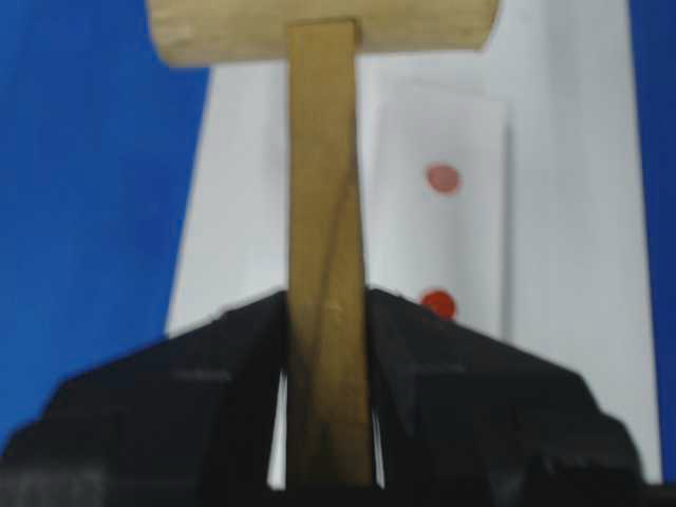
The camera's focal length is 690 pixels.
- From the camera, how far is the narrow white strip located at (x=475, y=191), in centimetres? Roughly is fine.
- About 32 cm.
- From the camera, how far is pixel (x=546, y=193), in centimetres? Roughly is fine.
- About 34 cm.
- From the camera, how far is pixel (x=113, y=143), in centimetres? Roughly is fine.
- About 31 cm.
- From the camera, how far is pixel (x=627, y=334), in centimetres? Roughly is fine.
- About 32 cm.
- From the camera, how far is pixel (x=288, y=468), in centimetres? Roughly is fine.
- About 14 cm.
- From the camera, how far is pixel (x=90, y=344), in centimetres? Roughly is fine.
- About 28 cm.
